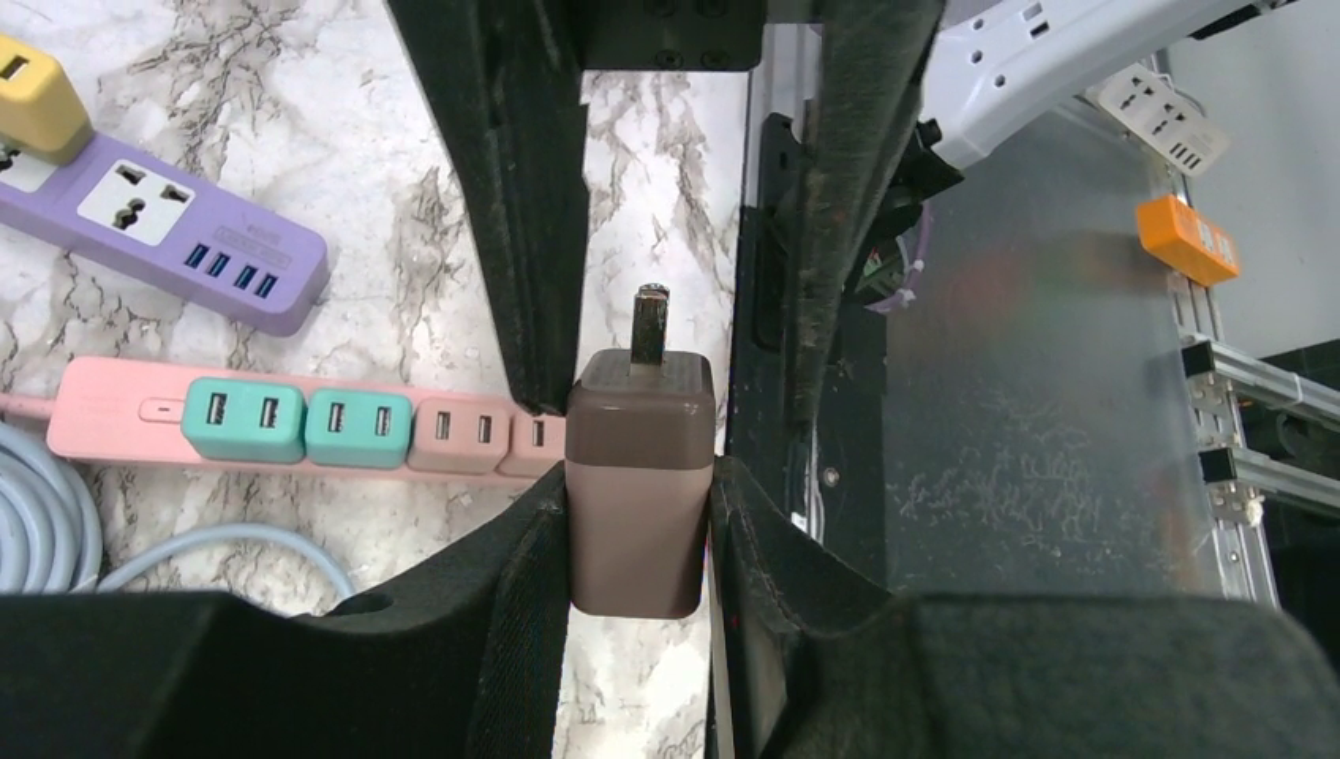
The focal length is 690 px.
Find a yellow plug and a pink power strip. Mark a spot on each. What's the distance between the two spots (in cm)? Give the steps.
Yellow plug: at (43, 117), depth ~ 27.7 cm
Pink power strip: at (119, 396), depth ~ 28.9 cm
Gap across the image ~ 11.5 cm
Depth gap = 28.9 - 27.7 = 1.2 cm
Distance = sqrt(gap across the image**2 + depth gap**2) = sqrt(11.5**2 + 1.2**2) = 11.6 cm
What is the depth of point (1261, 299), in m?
1.774
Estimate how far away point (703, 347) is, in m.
0.455
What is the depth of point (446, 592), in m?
0.077
